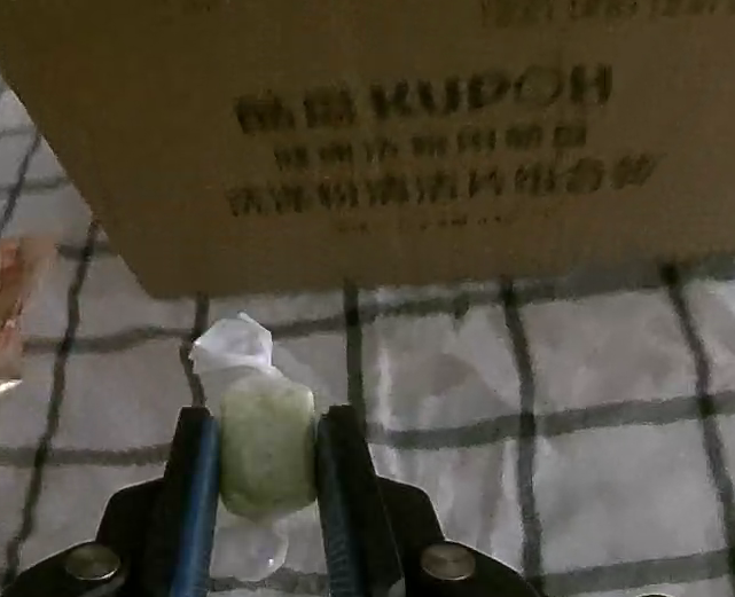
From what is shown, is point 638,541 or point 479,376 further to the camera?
point 479,376

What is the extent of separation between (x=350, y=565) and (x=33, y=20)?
0.156m

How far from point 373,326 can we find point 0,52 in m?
0.151

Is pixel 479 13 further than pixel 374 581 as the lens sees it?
Yes

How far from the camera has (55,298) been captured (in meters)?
0.285

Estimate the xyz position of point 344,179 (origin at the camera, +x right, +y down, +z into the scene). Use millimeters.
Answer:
(-7, -35, 207)

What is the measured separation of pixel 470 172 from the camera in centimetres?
20.2

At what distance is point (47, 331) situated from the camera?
0.274 meters

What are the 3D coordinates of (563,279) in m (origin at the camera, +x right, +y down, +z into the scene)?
(0.069, -0.006, 0.244)

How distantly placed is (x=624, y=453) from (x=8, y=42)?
8.48 inches

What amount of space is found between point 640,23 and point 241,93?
4.15 inches

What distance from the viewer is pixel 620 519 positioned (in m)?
0.191

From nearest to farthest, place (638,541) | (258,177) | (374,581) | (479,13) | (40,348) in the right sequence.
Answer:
(374,581)
(479,13)
(638,541)
(258,177)
(40,348)

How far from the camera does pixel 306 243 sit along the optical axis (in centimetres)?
23.6

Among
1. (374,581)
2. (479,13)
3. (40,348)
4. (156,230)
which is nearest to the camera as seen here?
(374,581)

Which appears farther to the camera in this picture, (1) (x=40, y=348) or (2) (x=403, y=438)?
(1) (x=40, y=348)

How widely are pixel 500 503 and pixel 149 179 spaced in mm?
146

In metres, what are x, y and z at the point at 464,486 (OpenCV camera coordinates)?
(0.030, 0.056, 0.207)

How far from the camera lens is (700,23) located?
152 millimetres

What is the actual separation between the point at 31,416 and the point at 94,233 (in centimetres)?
9.6

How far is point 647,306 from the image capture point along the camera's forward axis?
0.757ft

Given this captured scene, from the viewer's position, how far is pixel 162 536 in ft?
0.282

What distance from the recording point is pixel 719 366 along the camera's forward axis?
212mm
